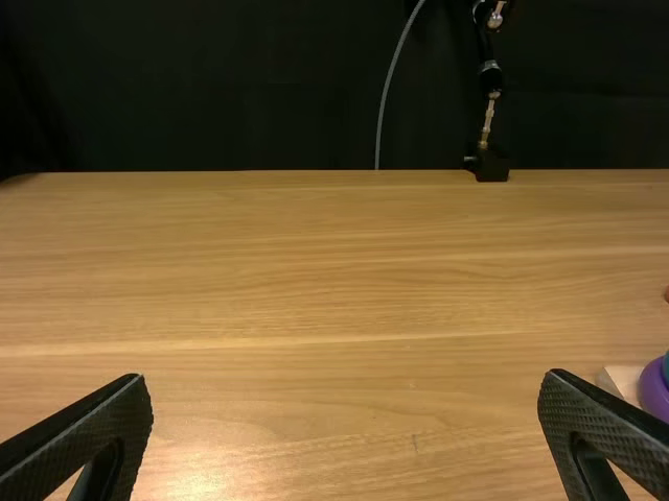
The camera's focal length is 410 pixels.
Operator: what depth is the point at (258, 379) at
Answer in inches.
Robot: 11 inches
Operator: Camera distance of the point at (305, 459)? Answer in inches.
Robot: 9 inches
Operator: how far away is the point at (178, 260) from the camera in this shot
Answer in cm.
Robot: 40 centimetres
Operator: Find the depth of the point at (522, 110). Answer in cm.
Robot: 71 centimetres
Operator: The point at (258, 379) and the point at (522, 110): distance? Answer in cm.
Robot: 66 centimetres
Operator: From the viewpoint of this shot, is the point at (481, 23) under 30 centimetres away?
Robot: no
